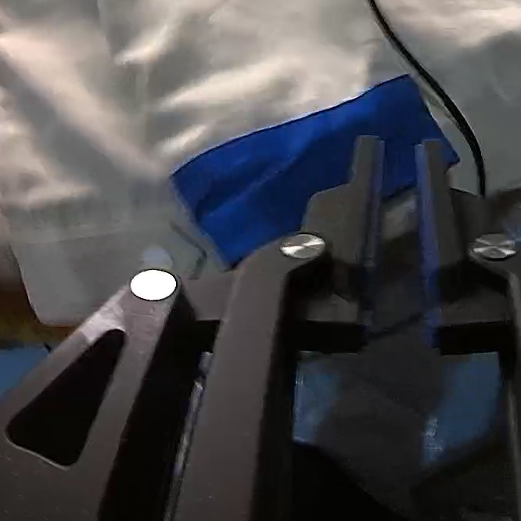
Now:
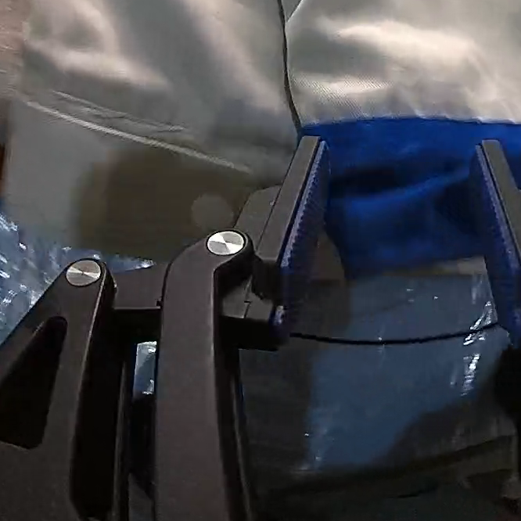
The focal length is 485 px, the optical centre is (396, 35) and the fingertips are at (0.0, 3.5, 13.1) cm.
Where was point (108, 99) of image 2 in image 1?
[63, 215]
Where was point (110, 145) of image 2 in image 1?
[76, 246]
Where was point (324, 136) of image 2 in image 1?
[175, 181]
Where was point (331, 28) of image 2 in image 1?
[164, 104]
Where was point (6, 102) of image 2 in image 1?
[9, 245]
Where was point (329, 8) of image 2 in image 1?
[160, 90]
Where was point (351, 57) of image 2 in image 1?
[180, 118]
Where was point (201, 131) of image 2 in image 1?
[126, 208]
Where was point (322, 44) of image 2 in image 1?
[161, 119]
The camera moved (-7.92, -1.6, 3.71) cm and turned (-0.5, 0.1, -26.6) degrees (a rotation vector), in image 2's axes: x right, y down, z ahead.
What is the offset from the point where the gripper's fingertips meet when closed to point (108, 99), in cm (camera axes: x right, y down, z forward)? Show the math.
Same point in image 1: (63, 215)
Lens distortion: too large to triangulate
Estimated depth ≈ 12.7 cm
Right of the camera ≈ -8.7 cm
Down from the camera ≈ 2.0 cm
From the fingertips = (right, down, depth) − fingertips = (-8.7, 2.0, 12.7) − (0.0, 3.5, 13.1) = (-8.7, -1.5, -0.4) cm
Would closing now pinch that exact spot? no
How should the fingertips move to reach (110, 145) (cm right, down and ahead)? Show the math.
Same point in image 1: (76, 246)
Lens distortion: too large to triangulate
Estimated depth ≈ 12.4 cm
Right of the camera ≈ -8.5 cm
Down from the camera ≈ 3.3 cm
From the fingertips = (right, down, depth) − fingertips = (-8.5, 3.3, 12.4) − (0.0, 3.5, 13.1) = (-8.5, -0.2, -0.7) cm
Would closing now pinch that exact spot? no
